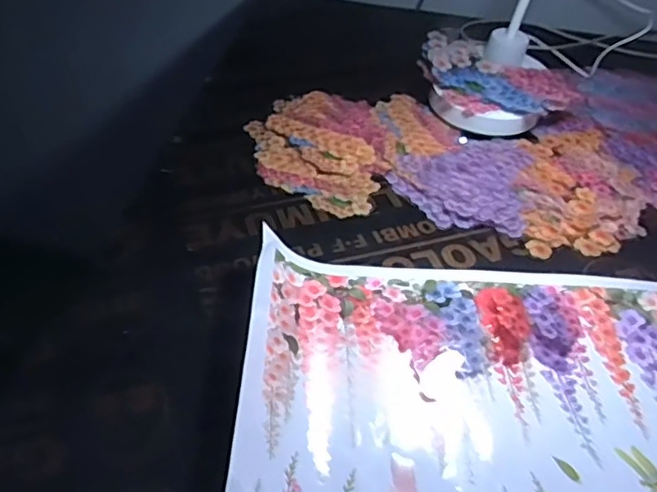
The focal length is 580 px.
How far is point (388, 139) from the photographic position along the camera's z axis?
1.945 ft

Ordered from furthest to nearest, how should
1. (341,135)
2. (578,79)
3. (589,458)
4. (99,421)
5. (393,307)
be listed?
(578,79) > (341,135) > (393,307) > (589,458) > (99,421)

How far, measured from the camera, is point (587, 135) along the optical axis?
623mm

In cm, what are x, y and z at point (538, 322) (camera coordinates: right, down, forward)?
(15.0, 5.6, 44.7)

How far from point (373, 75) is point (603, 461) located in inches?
23.76

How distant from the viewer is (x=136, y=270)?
44.3 cm

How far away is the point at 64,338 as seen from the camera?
0.392m

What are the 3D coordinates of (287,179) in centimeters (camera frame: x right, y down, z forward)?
(-4.1, -6.2, 54.1)

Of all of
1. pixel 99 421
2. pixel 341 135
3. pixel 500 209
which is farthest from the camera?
pixel 341 135

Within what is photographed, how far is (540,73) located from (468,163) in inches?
6.38

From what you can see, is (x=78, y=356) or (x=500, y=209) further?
(x=500, y=209)

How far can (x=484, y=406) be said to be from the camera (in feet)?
1.324

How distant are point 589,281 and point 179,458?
0.347m

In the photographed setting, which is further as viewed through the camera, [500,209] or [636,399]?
[500,209]

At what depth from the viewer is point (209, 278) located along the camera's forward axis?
17.78 inches

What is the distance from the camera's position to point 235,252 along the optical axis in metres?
0.475

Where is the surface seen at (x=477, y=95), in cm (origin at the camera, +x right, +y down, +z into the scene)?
(14.9, -15.4, 61.4)

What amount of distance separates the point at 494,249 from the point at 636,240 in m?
0.126

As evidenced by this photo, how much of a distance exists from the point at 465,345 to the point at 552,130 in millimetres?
315

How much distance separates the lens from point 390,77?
2.765 feet

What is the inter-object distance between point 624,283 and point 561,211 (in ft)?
0.266

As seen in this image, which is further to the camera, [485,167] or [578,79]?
[578,79]

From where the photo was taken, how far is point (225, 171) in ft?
1.779
